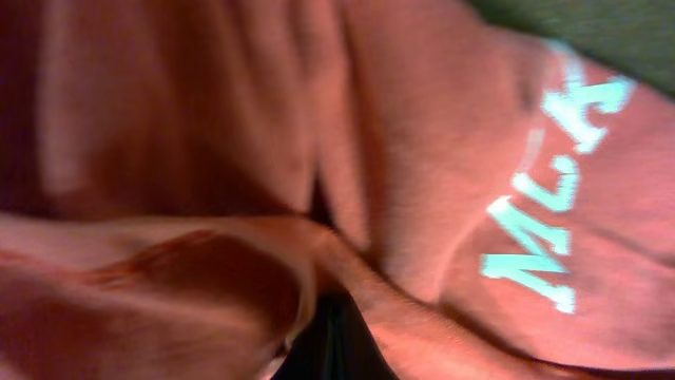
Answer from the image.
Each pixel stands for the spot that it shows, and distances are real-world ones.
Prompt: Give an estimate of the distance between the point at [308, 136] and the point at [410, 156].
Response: 3.1 cm

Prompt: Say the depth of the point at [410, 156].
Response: 10.3 cm

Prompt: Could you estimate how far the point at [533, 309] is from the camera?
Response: 13.0 cm

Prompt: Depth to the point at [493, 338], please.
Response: 12.9 cm

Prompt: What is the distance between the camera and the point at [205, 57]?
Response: 9.3 cm

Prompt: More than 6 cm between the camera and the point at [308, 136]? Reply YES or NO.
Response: YES

